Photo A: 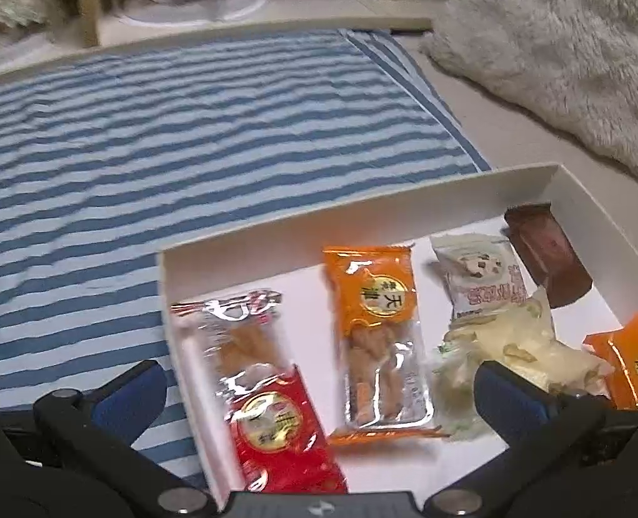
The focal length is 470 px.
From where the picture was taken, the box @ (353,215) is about 12.2 inches away.
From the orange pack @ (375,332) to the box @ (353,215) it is 3.3 inches.
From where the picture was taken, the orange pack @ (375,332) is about 10.6 inches away.
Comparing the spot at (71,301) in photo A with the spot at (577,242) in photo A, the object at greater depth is the spot at (577,242) in photo A.
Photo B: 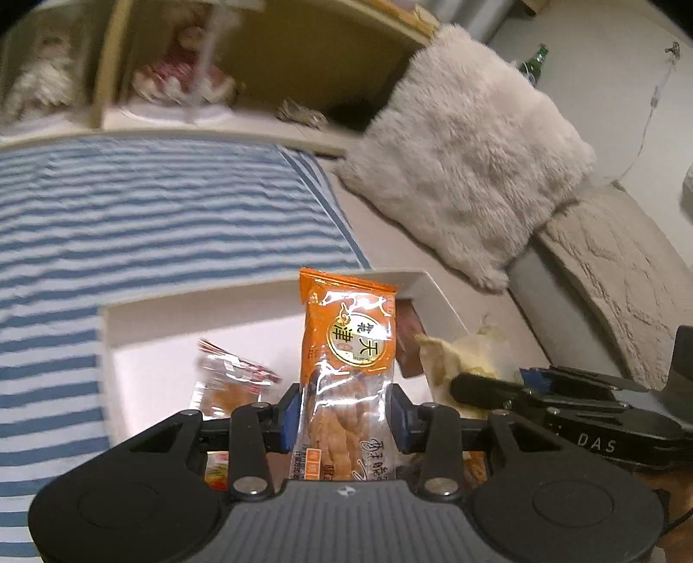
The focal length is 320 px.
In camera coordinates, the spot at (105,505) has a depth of 1.7 inches.
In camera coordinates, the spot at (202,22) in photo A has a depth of 19.5 inches.
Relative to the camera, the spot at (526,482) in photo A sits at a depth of 2.5 inches.
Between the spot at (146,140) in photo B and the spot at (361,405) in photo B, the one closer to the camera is the spot at (361,405) in photo B.
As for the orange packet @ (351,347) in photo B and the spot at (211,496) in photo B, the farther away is the orange packet @ (351,347) in photo B.
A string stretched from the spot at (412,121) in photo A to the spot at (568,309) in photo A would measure 8.9 inches.
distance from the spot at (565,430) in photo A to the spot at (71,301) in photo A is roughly 11.5 inches
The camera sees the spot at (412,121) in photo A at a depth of 16.8 inches.
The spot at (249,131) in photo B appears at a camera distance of 17.8 inches.
